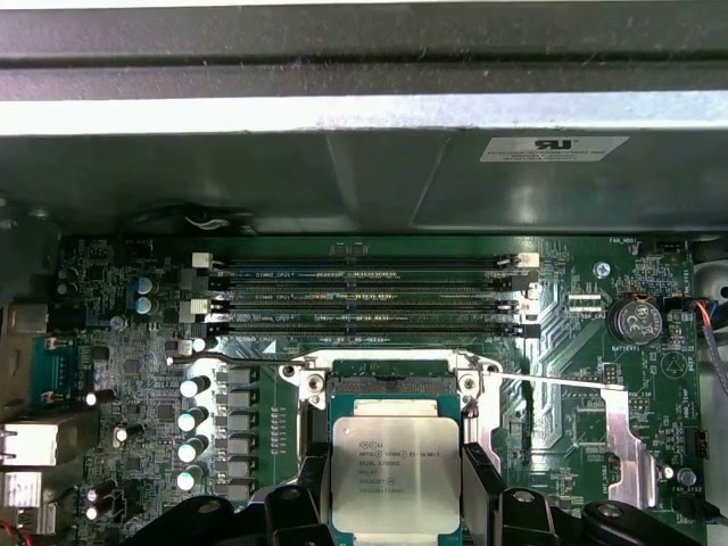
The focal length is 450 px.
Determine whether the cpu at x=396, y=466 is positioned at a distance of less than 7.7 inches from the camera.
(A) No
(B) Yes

(B) Yes

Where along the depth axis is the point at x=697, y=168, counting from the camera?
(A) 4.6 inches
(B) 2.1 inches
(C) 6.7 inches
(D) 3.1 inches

(A) 4.6 inches

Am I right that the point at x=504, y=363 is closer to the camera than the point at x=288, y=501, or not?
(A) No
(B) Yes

(A) No

